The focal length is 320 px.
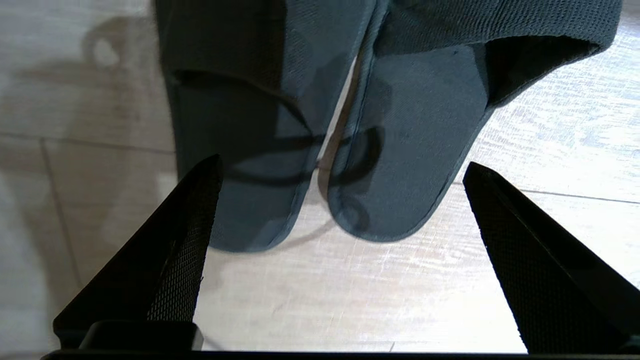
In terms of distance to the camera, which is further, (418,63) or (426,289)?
(426,289)

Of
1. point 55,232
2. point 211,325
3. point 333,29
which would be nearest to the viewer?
point 333,29

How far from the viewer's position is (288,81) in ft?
0.522

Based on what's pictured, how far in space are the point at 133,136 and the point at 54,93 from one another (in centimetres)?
4.0

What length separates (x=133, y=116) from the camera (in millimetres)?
172

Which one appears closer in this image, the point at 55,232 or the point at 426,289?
the point at 55,232

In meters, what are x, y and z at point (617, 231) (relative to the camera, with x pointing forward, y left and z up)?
(0.279, -0.260, -0.046)

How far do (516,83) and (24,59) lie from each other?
0.808 feet

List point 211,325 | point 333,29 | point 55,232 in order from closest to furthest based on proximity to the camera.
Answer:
1. point 333,29
2. point 55,232
3. point 211,325

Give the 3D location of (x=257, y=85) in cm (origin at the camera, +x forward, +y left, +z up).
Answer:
(16.2, 3.2, 4.7)

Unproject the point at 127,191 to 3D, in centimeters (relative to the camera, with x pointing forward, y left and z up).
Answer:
(19.6, 11.8, -0.7)

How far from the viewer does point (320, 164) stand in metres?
0.201

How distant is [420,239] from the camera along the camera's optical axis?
0.251 metres

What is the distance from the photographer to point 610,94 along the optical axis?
0.203 m

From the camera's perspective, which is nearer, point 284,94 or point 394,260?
point 284,94

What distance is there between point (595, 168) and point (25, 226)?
39.2 centimetres

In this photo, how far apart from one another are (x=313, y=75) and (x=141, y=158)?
11.1 cm

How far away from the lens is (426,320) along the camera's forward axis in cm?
31.1

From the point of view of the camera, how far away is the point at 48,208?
7.66 inches

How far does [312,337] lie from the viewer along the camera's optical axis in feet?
0.987

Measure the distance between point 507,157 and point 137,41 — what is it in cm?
23.2

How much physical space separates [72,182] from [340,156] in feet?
0.524

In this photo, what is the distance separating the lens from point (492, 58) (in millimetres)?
173
